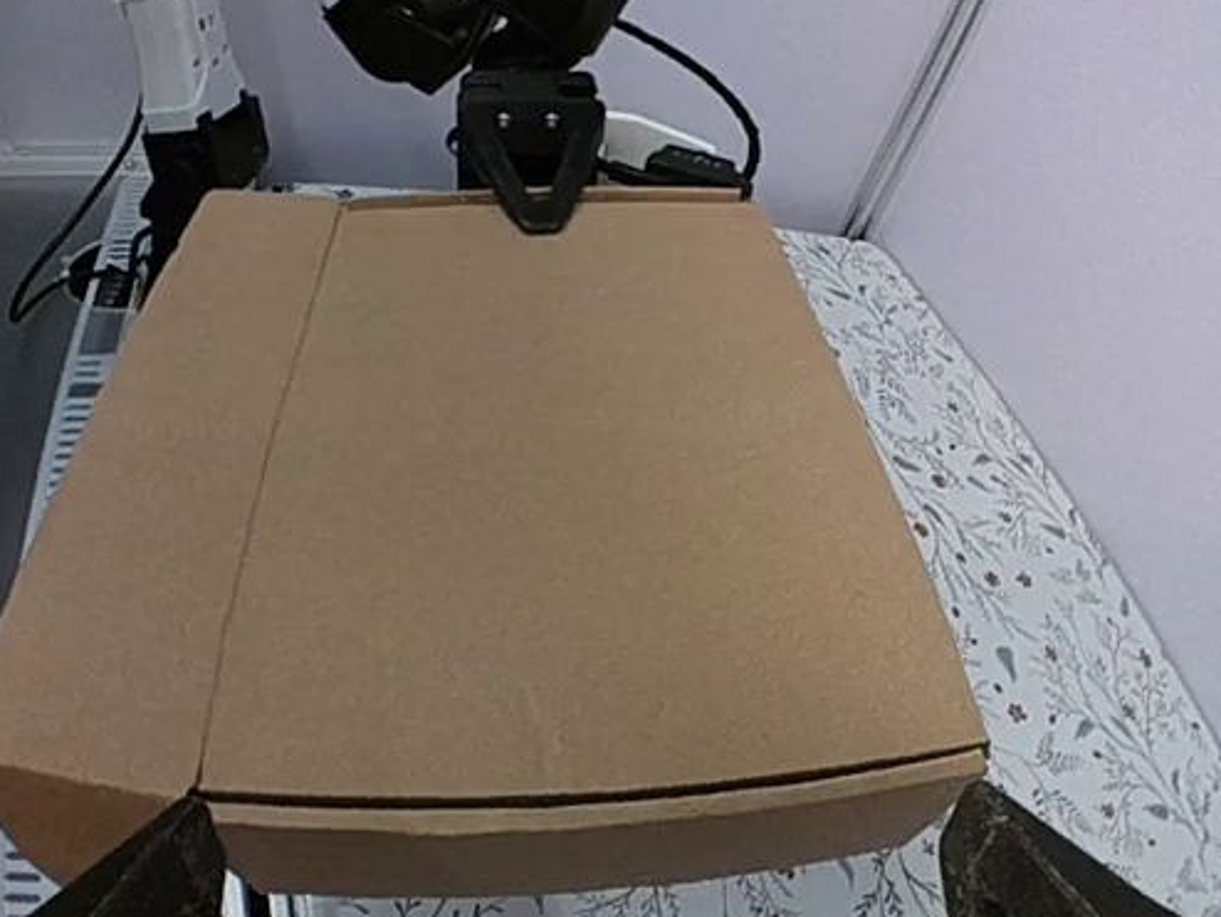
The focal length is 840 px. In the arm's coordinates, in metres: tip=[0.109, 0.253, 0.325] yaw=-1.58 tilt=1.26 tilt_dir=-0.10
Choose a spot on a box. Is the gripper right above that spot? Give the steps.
Box: pixel (473, 549)
Spot straight below the gripper: below the picture
Error right in the picture ≈ -0.008 m
Error up in the picture ≈ 0.099 m
Picture right, in the arm's axes = (cos(yaw), sin(yaw)) = (cos(-1.58), sin(-1.58)) = (-0.009, -1.000)
Picture up, in the arm's axes = (-sin(yaw), cos(yaw)) = (1.000, -0.009)
Move = error right × picture right + error up × picture up = -0.008 × (-0.009, -1.000) + 0.099 × (1.000, -0.009) = (0.099, 0.007) m
Target = tip + move = (0.109, 0.253) + (0.099, 0.007) = (0.208, 0.260) m
Length of the move = √(0.099² + 0.007²) = 0.099 m
Lined up (within 0.02 m)? 0.099 ≥ 0.02, so no
